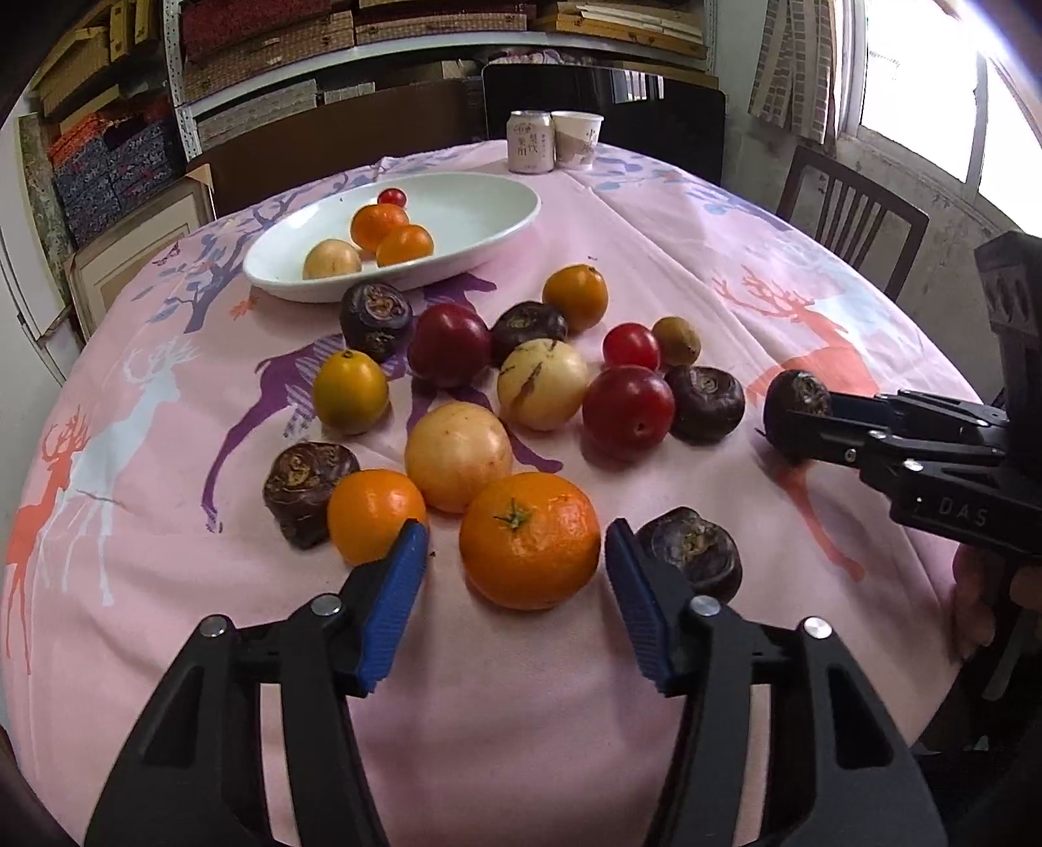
If the arm was aimed at the orange at pixel (529, 533) but stopped at the dark fruit at pixel (710, 398), on which side of its target did it miss, right or left? Answer: right
If you read the image row by row starting at the bottom edge, which of the dark fruit at pixel (710, 398) or the paper cup comes up first? Answer: the dark fruit
Which side border of the image, right or left, has less space between it and the dark fruit at pixel (710, 398)? Answer: right
Sliding a ruler held flat across the picture from its top edge downward, which of the paper cup or the orange at pixel (529, 533) does the ruler reach first? Answer: the paper cup
To bring the camera into contact with one of the orange at pixel (529, 533) or the paper cup, which needs less travel? Answer: the orange
